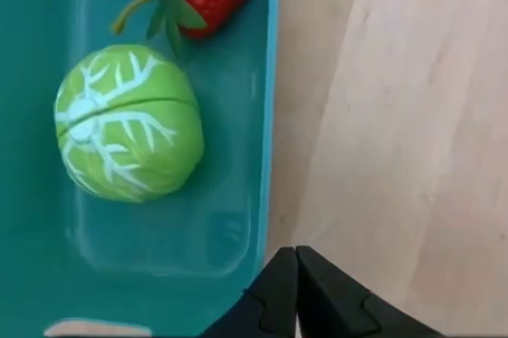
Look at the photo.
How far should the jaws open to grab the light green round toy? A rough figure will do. 50 millimeters
